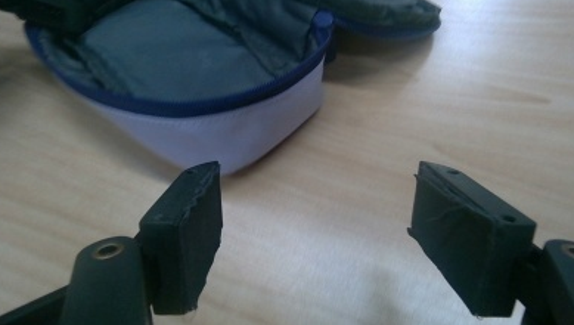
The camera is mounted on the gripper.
I need to know if the pencil case at pixel (199, 83) is closer than 4 inches to the camera. no
How far away does the spot at (140, 107) sit from the point where this was shot? (Unit: inches) A rough figure will do. 6
Tell me how far into the scene the spot at (118, 182) sits, measured from the camera. (Unit: inches) A rough figure will do. 7
Relative to the camera, is the spot at (323, 210) nearer than the spot at (434, 64)? yes
